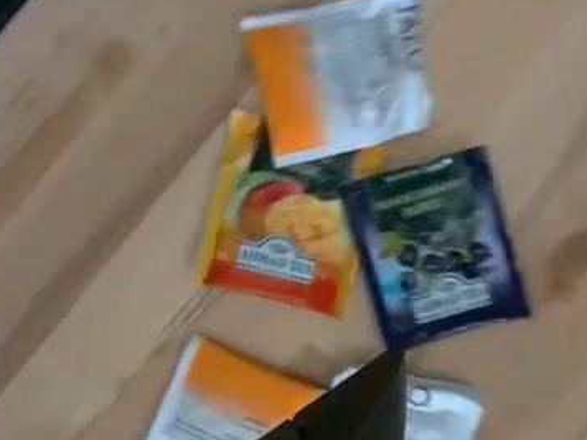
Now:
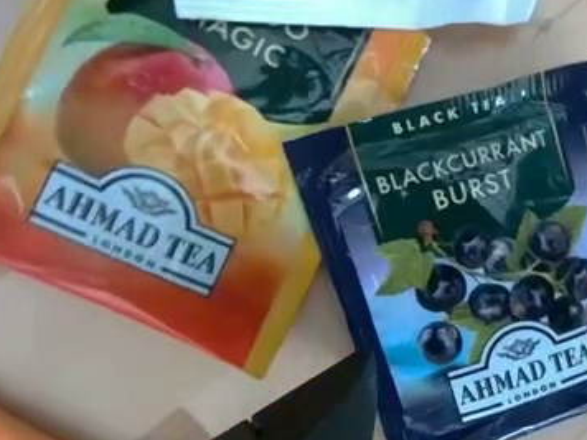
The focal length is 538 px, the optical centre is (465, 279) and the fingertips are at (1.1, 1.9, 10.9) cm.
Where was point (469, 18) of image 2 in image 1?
[399, 133]
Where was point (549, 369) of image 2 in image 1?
[462, 298]
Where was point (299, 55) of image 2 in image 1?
[328, 169]
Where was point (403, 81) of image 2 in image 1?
[376, 165]
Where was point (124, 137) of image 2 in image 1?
[264, 223]
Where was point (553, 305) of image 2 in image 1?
[464, 265]
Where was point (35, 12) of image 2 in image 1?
[220, 180]
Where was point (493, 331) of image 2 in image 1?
[433, 277]
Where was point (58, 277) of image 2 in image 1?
[249, 289]
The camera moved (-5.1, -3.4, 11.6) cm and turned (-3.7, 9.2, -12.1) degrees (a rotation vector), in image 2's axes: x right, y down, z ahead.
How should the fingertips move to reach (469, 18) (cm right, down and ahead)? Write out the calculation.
Same point in image 1: (399, 133)
Lens distortion: small
Corrected for the turn = (399, 133) rotated by (3.7, -9.2, 12.1) degrees = (345, 70)
Shift in x = 345 - 469 = -124 px
Pixels from centre = 345 - 465 = -120 px
Depth = (focal length · move right - pixels from centre · move ahead) / shift = (538 · (-5.1) - (-120) · 11.6) / (-124) = (-2743.8 - (-1392)) / (-124) = -1351.8 / (-124) = 10.9 cm
Right of the camera = (x - centre x) · depth / focal length = (469 - 465) · 10.9 / 538 = 0.1 cm
Down from the camera = (y - centre y) · depth / focal length = (18 - 279) · 10.9 / 538 = -5.3 cm
From the fingertips = (right, down, depth) - fingertips = (0.1, -5.3, 10.9) - (1.1, 1.9, 10.9) = (-1.0, -7.2, 0.0) cm
Would the fingertips close on that exact spot? no
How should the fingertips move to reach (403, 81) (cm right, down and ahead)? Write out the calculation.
Same point in image 1: (376, 165)
Lens distortion: small
Corrected for the turn = (376, 165) rotated by (3.7, -9.2, 12.1) degrees = (314, 97)
Shift in x = 314 - 403 = -89 px
Pixels from centre = 314 - 465 = -151 px
Depth = (focal length · move right - pixels from centre · move ahead) / shift = (538 · (-5.1) - (-151) · 11.6) / (-89) = (-2743.8 - (-1751.6)) / (-89) = -992.2 / (-89) = 11.1 cm
Right of the camera = (x - centre x) · depth / focal length = (403 - 465) · 11.1 / 538 = -1.3 cm
Down from the camera = (y - centre y) · depth / focal length = (81 - 279) · 11.1 / 538 = -4.1 cm
From the fingertips = (right, down, depth) - fingertips = (-1.3, -4.1, 11.1) - (1.1, 1.9, 10.9) = (-2.4, -6.0, 0.2) cm
Would the fingertips close on that exact spot? no
